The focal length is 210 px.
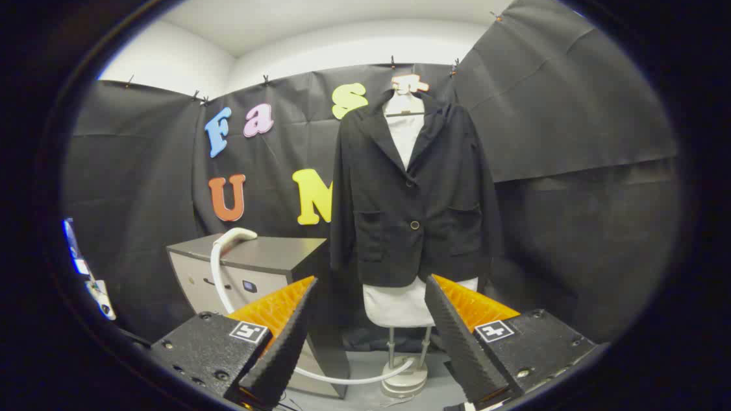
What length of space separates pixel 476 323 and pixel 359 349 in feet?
4.86

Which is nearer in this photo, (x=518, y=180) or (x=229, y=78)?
(x=518, y=180)

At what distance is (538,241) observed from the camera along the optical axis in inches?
18.78

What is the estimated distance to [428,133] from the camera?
1.682 ft

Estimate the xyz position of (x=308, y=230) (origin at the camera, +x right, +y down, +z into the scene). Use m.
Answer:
(-0.270, 0.137, 0.966)

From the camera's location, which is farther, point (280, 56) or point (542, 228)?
point (280, 56)

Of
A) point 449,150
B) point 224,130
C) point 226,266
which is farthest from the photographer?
point 224,130

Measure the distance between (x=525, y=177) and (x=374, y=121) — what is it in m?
0.51

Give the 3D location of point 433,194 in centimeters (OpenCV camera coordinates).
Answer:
(17.3, -3.1, 51.5)

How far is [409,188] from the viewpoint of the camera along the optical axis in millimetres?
525

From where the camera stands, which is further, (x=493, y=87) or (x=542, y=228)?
(x=493, y=87)

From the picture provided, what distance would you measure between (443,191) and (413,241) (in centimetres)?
16.5

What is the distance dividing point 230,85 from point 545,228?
1912mm

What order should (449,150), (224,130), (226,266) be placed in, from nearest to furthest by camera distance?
(226,266) < (449,150) < (224,130)

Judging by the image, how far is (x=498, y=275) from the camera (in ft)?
2.40

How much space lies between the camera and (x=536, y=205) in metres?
0.48

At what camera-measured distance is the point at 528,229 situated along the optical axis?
20.94 inches

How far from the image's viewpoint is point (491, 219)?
48.8cm

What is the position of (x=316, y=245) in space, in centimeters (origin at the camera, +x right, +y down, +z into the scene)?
(-15.1, 14.1, 62.3)

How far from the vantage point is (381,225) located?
1.769 feet

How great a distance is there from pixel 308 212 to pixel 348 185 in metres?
0.45

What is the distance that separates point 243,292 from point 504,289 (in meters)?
0.94

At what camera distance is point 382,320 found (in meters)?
0.52
